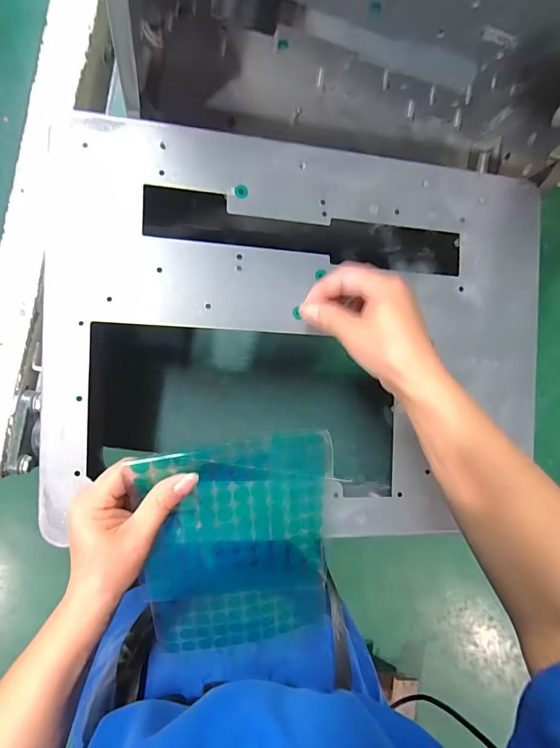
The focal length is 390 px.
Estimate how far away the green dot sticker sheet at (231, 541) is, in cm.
28.9
